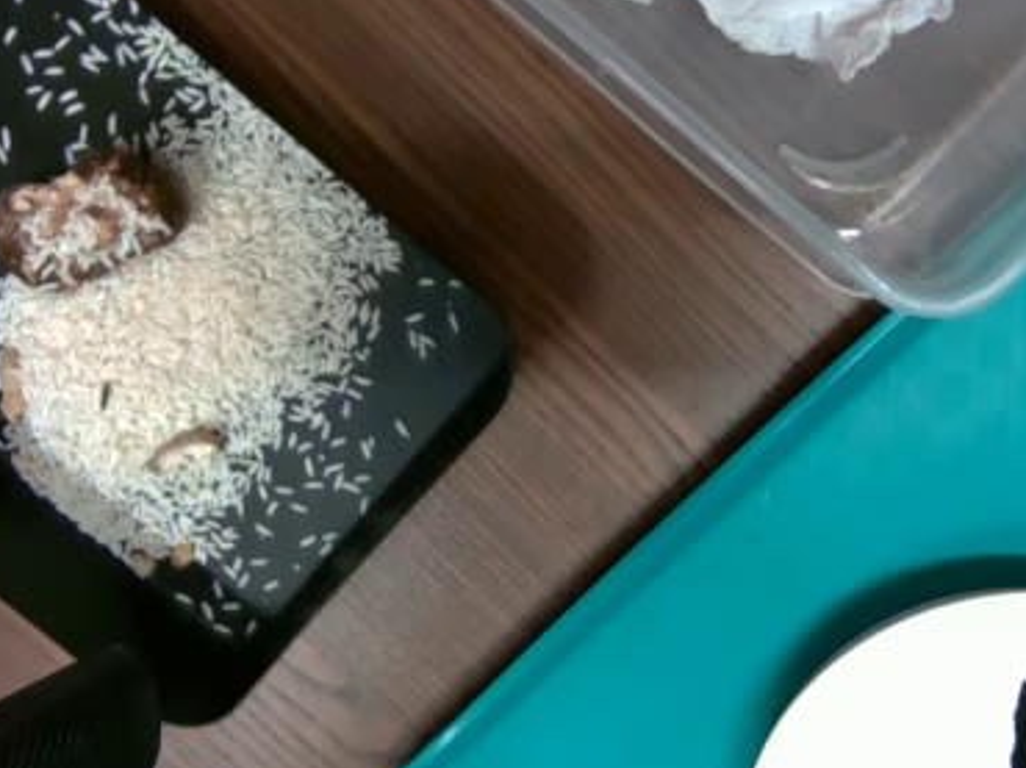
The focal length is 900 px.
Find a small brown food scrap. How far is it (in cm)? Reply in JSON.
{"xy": [79, 223], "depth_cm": 28.4}
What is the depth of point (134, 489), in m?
0.33
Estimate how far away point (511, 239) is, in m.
0.30
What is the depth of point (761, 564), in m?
0.32
